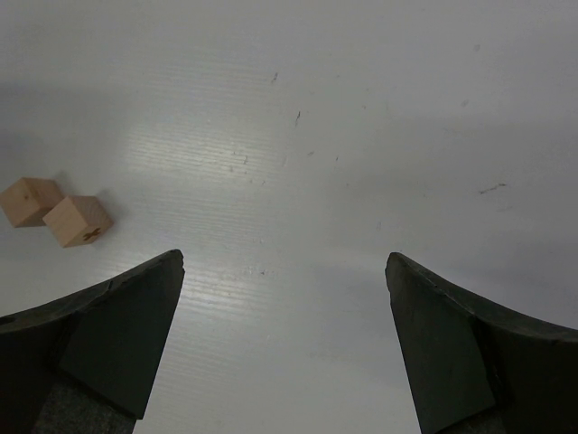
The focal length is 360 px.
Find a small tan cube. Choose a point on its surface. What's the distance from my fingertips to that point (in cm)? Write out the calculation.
Where the fingertips would meet: at (283, 259), depth ≈ 14.9 cm
Small tan cube: at (79, 219), depth ≈ 26.8 cm
Ahead = object depth - fingertip depth = 26.8 - 14.9 = 11.9 cm
Right of the fingertips ≈ -16.0 cm
Down from the fingertips ≈ -1.5 cm
Distance = √(ahead² + right² + down²) = √(11.9² + (-16.0)² + (-1.5)²) = 20.0 cm
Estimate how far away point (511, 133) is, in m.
0.247
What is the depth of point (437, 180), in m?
0.256
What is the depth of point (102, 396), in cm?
9.0
